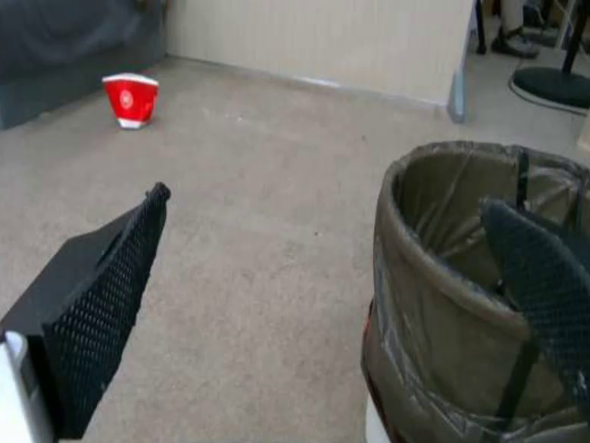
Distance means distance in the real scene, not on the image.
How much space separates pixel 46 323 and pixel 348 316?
21.85 inches

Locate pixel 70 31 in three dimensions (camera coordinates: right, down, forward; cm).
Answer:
(-64.6, -41.0, 104.8)

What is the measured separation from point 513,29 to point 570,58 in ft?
1.767

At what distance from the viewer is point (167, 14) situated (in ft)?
4.910

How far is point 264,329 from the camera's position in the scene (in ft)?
1.816

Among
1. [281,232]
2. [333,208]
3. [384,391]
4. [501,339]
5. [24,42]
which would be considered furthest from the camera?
[24,42]

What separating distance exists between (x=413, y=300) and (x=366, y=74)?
1224 mm

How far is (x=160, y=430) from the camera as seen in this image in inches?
16.28

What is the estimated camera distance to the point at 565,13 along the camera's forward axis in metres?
2.417

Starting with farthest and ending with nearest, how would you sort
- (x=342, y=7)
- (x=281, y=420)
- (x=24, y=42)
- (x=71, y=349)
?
(x=342, y=7) → (x=24, y=42) → (x=281, y=420) → (x=71, y=349)

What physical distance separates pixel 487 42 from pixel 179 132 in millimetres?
2002

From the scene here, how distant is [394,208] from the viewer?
30.8 cm

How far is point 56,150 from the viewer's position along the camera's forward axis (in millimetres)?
878

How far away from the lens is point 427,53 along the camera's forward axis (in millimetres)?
1322

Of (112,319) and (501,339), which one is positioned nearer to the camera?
(112,319)

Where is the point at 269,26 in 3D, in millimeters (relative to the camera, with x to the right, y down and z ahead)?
(-100, -568, 1422)

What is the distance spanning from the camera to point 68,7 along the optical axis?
40.34 inches

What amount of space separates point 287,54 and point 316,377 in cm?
115.0

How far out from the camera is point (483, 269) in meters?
0.467

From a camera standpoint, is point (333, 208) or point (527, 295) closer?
point (527, 295)

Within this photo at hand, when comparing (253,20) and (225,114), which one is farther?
(253,20)

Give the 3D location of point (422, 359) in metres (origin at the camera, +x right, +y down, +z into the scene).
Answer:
(0.099, 0.080, 0.285)

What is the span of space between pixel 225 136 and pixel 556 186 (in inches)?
31.95
